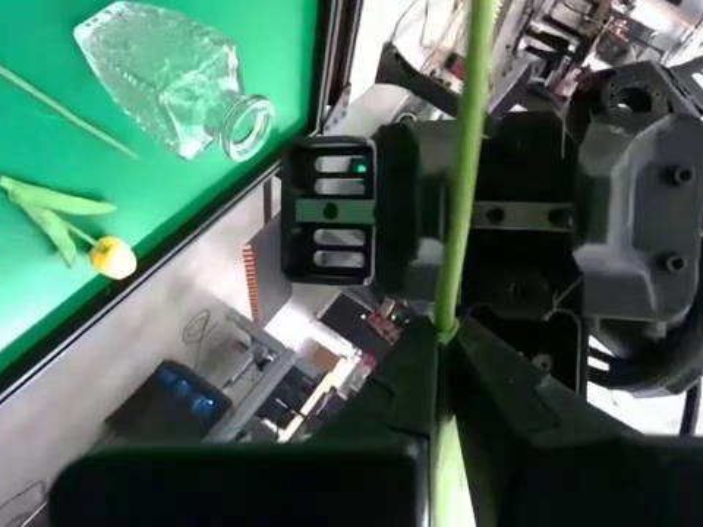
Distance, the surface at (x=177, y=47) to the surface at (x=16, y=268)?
around 22.8 cm
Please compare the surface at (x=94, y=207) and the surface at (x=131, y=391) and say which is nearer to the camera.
the surface at (x=94, y=207)
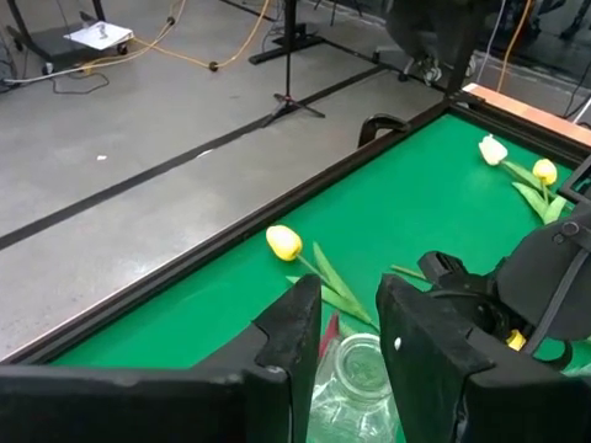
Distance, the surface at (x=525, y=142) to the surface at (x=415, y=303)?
around 73.9 cm
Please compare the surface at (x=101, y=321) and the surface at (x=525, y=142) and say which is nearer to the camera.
the surface at (x=101, y=321)
